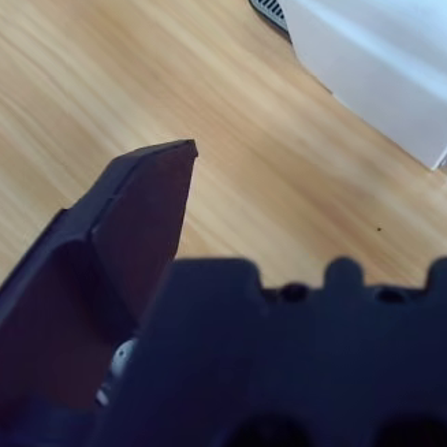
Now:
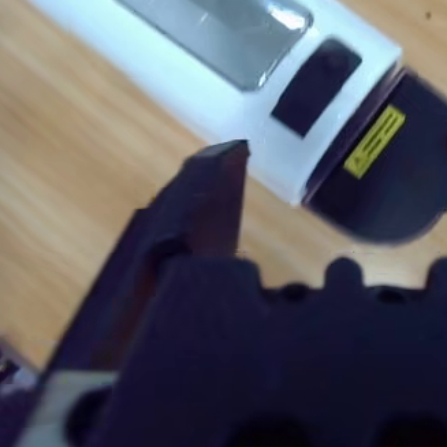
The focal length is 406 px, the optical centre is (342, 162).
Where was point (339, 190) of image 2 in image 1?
out of view
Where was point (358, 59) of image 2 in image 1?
out of view
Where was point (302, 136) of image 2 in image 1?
out of view
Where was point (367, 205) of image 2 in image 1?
out of view
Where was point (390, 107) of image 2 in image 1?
out of view
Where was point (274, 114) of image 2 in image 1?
out of view
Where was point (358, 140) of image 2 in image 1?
out of view
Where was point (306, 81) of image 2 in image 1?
out of view
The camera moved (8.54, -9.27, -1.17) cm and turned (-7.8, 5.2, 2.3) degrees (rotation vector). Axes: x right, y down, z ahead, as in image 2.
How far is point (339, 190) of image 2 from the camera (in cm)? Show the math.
Same point in image 1: out of view, so can't triangulate
Depth by eye: about 23.2 cm
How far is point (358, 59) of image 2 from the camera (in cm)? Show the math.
Same point in image 1: out of view, so can't triangulate
Depth by eye: about 18.6 cm
